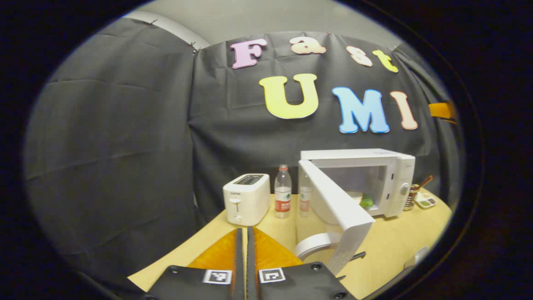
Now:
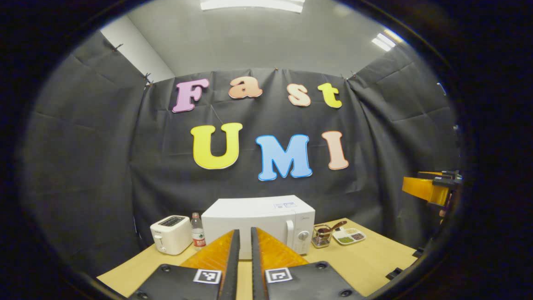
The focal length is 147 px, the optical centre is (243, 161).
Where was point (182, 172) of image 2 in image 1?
[253, 126]
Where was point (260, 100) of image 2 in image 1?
[325, 56]
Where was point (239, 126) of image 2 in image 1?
[313, 76]
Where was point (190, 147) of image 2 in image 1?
[261, 97]
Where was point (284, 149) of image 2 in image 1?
[361, 102]
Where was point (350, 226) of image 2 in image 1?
[424, 191]
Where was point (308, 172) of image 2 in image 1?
[386, 128]
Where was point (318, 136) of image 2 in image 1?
[387, 94]
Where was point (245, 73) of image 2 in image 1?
[301, 34]
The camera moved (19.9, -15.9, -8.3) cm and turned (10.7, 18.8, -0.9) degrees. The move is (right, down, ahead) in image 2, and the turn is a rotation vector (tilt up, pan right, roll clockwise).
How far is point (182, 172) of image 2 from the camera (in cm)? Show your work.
Same point in image 1: (253, 126)
Lens distortion: too large to triangulate
Depth by eye ~ 91.3 cm
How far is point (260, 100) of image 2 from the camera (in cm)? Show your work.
Same point in image 1: (325, 56)
Lens distortion: too large to triangulate
Depth by eye ~ 101.6 cm
